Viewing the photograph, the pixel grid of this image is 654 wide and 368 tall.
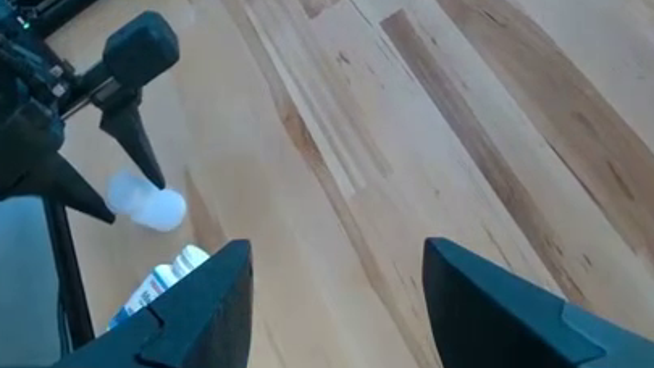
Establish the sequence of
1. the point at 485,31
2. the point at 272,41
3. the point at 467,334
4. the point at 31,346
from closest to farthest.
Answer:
1. the point at 467,334
2. the point at 485,31
3. the point at 272,41
4. the point at 31,346

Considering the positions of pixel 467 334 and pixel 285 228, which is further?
pixel 285 228

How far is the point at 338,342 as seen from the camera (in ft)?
1.12

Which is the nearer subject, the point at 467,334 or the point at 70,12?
the point at 467,334

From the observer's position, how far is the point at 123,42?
0.935 ft

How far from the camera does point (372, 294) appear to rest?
345 millimetres

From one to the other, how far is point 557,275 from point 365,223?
0.12m

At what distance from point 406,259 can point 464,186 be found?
61 millimetres

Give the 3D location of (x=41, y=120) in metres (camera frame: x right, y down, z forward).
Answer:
(-0.140, -0.031, 0.246)

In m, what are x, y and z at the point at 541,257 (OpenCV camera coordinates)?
(0.128, 0.044, 0.320)

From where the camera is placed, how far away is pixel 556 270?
0.32 meters

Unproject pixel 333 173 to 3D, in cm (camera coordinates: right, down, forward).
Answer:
(0.4, -0.8, 38.0)

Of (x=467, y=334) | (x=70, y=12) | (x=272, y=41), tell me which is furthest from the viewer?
(x=70, y=12)

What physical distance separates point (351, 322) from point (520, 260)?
11.2 centimetres

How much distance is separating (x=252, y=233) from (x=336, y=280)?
0.07 m

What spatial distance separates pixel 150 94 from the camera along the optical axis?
0.46 m

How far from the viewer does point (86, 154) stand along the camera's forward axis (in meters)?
0.46

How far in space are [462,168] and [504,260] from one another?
65 millimetres

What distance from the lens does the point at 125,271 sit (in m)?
0.41

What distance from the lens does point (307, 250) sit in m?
0.37

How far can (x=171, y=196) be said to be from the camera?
39.3 centimetres

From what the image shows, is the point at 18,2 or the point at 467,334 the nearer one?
the point at 467,334

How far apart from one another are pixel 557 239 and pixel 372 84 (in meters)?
0.17
